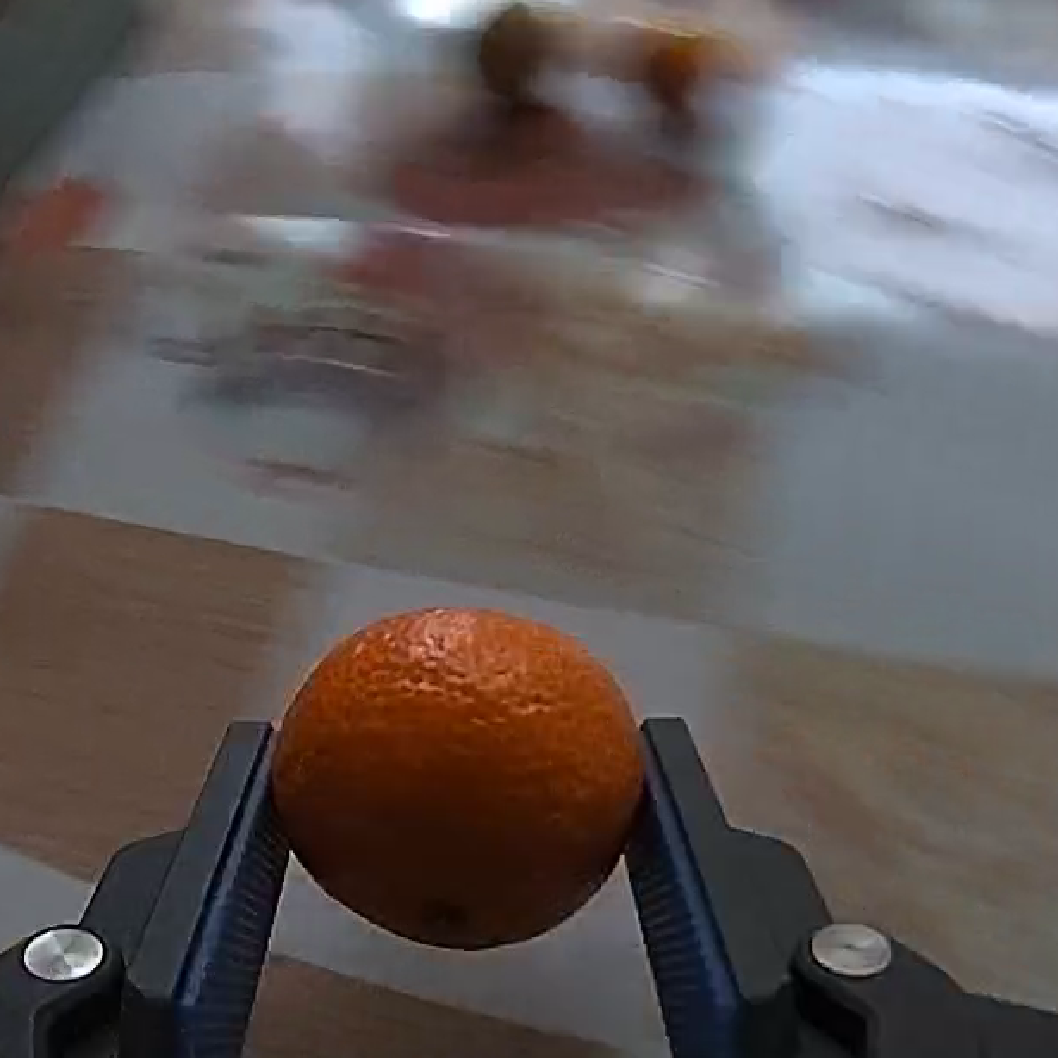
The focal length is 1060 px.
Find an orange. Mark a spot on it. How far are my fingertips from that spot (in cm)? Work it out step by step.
Where the fingertips would meet: at (459, 781), depth ≈ 12.9 cm
Orange: at (454, 753), depth ≈ 9.7 cm
Forward = object depth - fingertip depth = 9.7 - 12.9 = -3.2 cm
Right of the fingertips ≈ -0.1 cm
Down from the fingertips ≈ -1.2 cm
Total distance = √(forward² + right² + down²) = √((-3.2)² + (-0.1)² + (-1.2)²) = 3.4 cm
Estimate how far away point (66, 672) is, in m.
0.167
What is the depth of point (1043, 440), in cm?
15.6
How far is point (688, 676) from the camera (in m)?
0.148
